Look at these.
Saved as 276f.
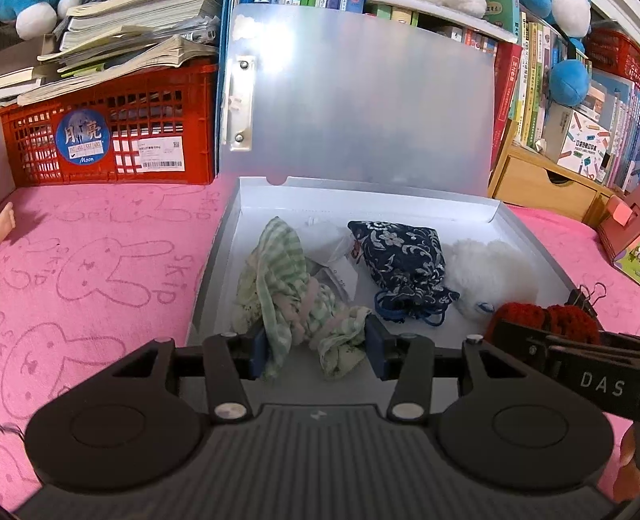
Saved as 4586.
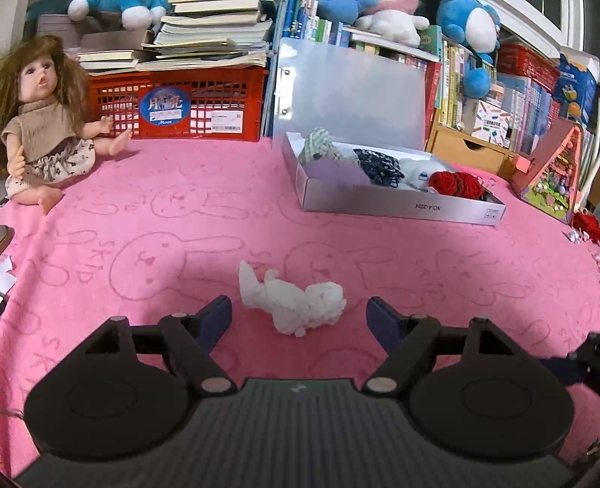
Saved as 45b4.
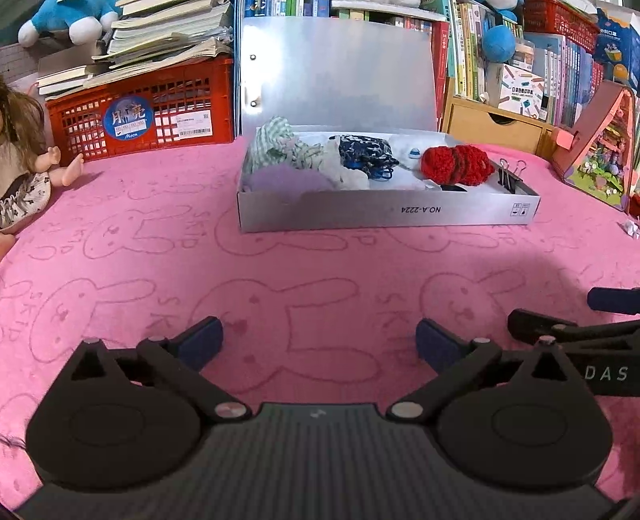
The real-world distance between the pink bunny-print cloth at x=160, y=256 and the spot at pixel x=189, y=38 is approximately 0.334 metres.
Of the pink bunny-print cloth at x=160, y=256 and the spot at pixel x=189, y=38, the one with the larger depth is the spot at pixel x=189, y=38.
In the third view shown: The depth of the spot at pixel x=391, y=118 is 0.447 metres.
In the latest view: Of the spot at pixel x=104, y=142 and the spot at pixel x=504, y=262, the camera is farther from the spot at pixel x=104, y=142.
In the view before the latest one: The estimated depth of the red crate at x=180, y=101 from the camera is 0.450 metres.
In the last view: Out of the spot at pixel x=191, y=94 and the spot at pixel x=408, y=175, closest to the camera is the spot at pixel x=408, y=175.
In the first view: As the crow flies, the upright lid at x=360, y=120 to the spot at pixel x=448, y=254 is 0.171 metres.
